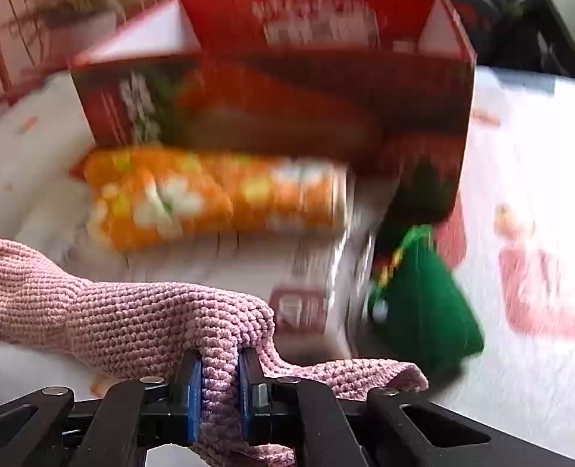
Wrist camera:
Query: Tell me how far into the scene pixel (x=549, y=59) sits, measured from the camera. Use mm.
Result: 664 millimeters.
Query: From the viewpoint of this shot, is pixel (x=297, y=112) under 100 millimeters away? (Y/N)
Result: N.
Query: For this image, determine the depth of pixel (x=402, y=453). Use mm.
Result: 70 millimeters.
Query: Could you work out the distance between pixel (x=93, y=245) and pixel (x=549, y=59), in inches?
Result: 31.4 inches.
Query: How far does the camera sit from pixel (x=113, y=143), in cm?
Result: 36.5 centimeters.
